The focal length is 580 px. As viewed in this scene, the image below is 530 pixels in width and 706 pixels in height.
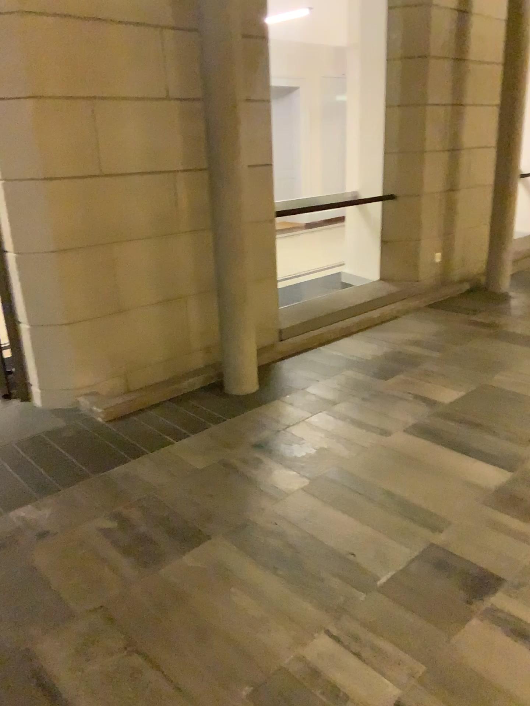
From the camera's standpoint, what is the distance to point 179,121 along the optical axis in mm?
3590

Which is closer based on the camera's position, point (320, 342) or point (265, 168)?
point (265, 168)

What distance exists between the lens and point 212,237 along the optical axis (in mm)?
3684

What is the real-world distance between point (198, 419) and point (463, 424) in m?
1.44

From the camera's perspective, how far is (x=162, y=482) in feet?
8.74

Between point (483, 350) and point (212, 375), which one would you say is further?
point (483, 350)

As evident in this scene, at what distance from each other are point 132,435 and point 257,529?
106cm

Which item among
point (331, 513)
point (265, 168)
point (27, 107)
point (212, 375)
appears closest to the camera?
point (331, 513)

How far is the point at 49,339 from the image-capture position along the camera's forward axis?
3.40m

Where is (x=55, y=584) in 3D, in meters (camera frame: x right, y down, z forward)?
(-0.73, 0.84, 2.05)

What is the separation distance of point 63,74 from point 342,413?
7.64 feet

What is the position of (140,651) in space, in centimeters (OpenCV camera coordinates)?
(-37, 93, 177)

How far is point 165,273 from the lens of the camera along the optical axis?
3.73 metres

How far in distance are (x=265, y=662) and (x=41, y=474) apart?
1500 mm

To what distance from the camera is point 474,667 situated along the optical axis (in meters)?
1.68

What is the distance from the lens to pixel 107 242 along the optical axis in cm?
341

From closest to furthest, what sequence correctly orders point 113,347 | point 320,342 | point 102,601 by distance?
1. point 102,601
2. point 113,347
3. point 320,342

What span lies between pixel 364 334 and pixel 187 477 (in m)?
2.29

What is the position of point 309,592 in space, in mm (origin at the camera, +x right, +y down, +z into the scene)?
(153, 839, 1980)

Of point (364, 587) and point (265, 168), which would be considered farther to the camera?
point (265, 168)

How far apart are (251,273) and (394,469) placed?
60.4 inches

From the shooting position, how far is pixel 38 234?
3.18 meters

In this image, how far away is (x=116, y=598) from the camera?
1979 millimetres
